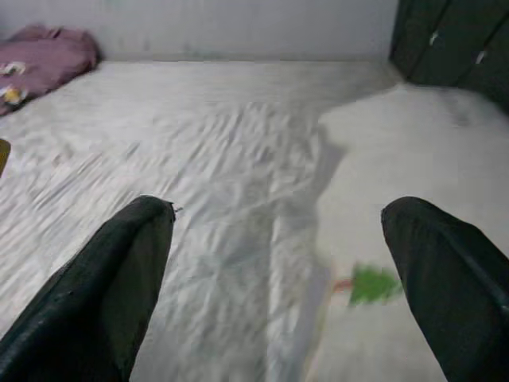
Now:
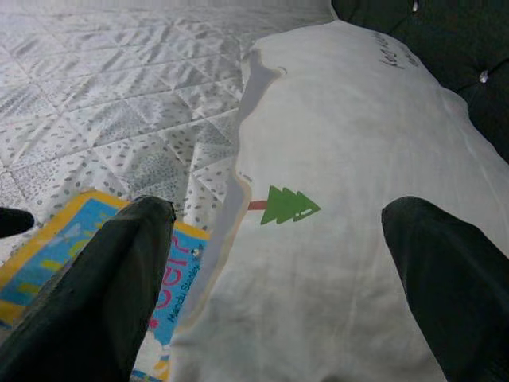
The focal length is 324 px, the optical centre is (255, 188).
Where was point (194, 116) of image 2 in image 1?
[271, 191]
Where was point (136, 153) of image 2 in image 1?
[222, 233]
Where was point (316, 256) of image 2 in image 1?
[412, 340]
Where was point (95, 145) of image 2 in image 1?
[188, 228]
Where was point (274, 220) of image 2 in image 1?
[363, 300]
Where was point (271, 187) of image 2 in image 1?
[356, 263]
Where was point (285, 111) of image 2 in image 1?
[358, 186]
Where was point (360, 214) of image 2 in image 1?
hidden
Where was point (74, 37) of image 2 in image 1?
[166, 136]
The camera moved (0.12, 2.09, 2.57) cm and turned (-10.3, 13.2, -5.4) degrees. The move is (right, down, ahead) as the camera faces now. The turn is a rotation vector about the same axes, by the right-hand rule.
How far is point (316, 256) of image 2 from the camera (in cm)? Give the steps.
In image 1: (412, 340)
Lens distortion: small
With the camera's turn undone = (412, 340) rotated by (10.3, -13.2, 5.4) degrees = (311, 274)
Disparity in y = 274 - 256 = 18 px
Pixels from centre = 274 - 188 = 86 px
Depth = (focal length · move down - pixels from centre · move ahead) / disparity = (324 · 2.09 - 86 · 2.57) / 18 = (677.16 - 221.02) / 18 = 456.14 / 18 = 25.3 cm
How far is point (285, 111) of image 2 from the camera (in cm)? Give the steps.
In image 1: (358, 186)
Lens distortion: small
With the camera's turn undone = (358, 186) rotated by (10.3, -13.2, 5.4) degrees = (283, 134)
Disparity in y = 134 - 111 = 23 px
Pixels from centre = 134 - 188 = -54 px
Depth = (focal length · move down - pixels from centre · move ahead) / disparity = (324 · 2.09 - (-54) · 2.57) / 23 = (677.16 - (-138.78)) / 23 = 815.94 / 23 = 35.5 cm
